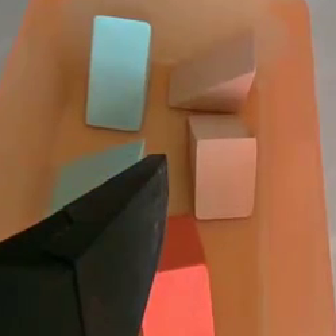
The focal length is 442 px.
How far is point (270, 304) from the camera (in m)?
0.20
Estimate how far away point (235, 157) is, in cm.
21.3
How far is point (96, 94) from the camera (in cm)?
22.9
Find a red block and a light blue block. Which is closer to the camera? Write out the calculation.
Red block: pixel (173, 303), depth ≈ 17.9 cm
Light blue block: pixel (119, 72), depth ≈ 22.8 cm
Depths: 17.9 < 22.8
Closer: red block
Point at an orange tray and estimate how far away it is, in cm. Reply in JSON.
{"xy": [288, 135], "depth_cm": 20.7}
